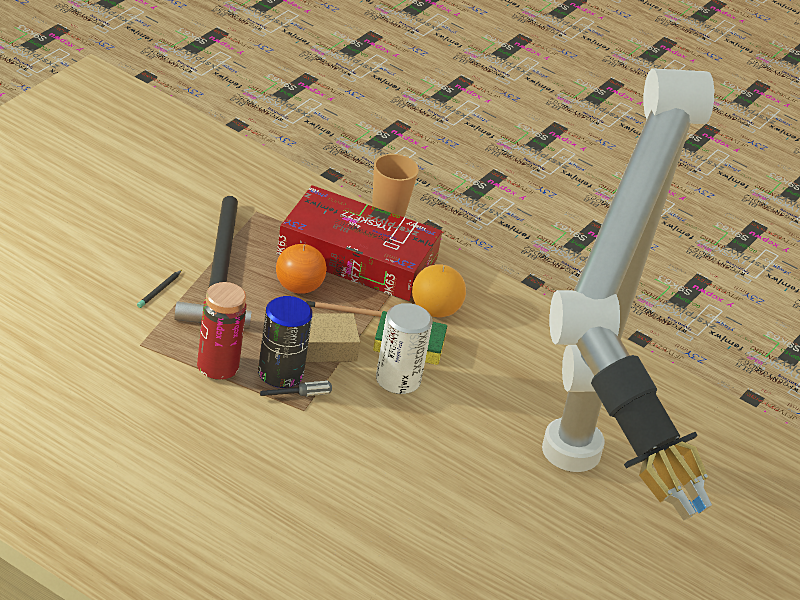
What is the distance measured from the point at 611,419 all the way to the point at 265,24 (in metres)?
2.153

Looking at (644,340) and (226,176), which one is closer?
(226,176)

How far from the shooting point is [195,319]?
127.61 inches

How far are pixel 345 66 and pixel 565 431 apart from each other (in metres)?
2.082

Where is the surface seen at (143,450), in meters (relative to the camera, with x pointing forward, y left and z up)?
(3.035, 0.350, -0.205)

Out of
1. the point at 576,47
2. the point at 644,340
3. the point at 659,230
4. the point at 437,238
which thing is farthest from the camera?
the point at 576,47

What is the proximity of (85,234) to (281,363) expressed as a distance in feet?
1.443

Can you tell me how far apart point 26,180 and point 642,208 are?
47.03 inches

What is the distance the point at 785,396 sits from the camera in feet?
14.234

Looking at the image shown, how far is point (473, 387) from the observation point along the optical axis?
3.232m

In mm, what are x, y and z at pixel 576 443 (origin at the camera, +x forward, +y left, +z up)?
(3106, -246, -200)

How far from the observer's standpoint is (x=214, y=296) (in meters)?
3.089

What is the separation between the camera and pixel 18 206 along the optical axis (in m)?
3.413

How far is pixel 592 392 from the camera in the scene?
3.046 meters

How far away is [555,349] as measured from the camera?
3.325 metres

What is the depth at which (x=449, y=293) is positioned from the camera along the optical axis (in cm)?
329.8

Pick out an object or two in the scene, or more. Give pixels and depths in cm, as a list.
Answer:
- screwdriver (303,389): 314.9 cm
- can (403,348): 313.9 cm

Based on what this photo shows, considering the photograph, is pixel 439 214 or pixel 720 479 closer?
pixel 720 479
